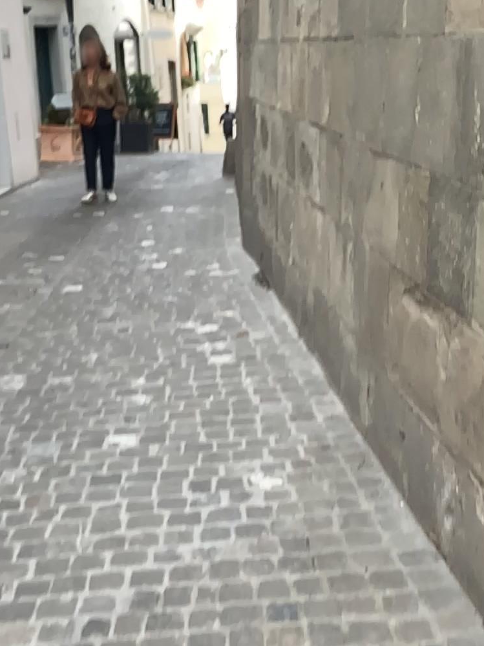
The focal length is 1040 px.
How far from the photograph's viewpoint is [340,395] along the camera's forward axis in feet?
13.5

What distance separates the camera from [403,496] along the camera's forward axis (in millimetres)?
3183

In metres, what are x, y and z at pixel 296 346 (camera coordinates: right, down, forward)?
(0.25, 0.11, 4.85)

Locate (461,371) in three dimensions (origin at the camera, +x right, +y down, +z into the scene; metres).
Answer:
(0.55, 0.12, 2.64)

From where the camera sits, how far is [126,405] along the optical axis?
423 cm

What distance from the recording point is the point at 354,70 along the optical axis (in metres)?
3.57

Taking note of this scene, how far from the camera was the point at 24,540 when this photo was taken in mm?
3119

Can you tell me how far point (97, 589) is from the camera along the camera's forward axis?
281 centimetres

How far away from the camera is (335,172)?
13.1ft

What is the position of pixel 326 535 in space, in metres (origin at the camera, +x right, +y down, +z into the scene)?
(0.24, 0.62, 3.02)

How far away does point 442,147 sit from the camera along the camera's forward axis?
2.72 metres

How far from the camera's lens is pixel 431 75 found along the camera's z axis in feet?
9.03
